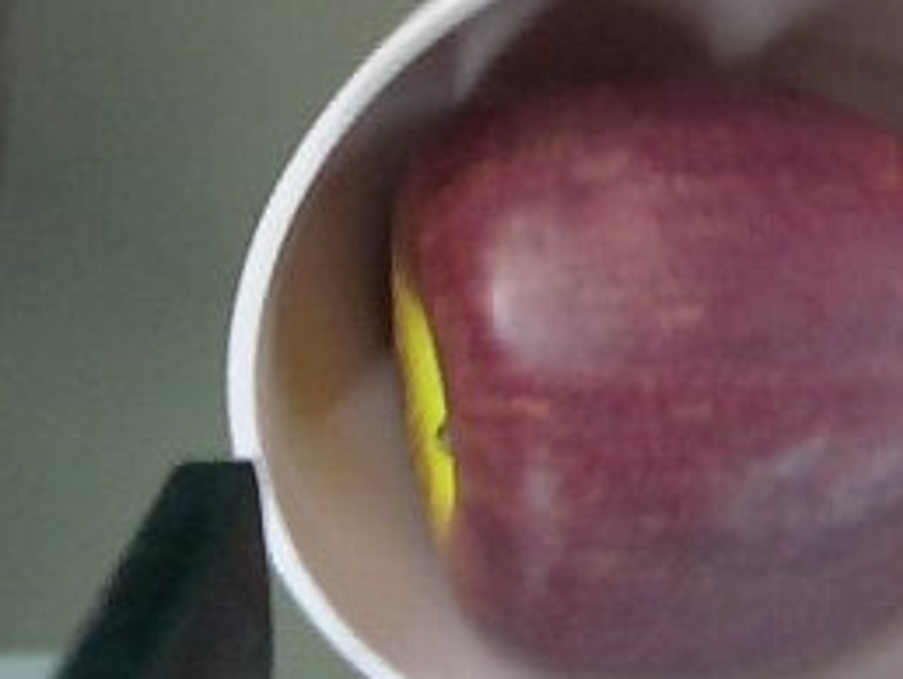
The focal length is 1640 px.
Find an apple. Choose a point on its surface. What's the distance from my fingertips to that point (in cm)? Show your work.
Where the fingertips would meet: pixel (752, 520), depth ≈ 15.9 cm
Apple: pixel (694, 330), depth ≈ 17.9 cm
Forward = object depth − fingertip depth = 17.9 − 15.9 = 2.0 cm
Right of the fingertips ≈ -0.5 cm
Down from the fingertips ≈ -1.6 cm
Straight-line distance = √(forward² + right² + down²) = √(2.0² + (-0.5)² + (-1.6)²) = 2.6 cm
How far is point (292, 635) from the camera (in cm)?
26.2
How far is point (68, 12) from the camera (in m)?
0.221
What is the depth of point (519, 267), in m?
0.180
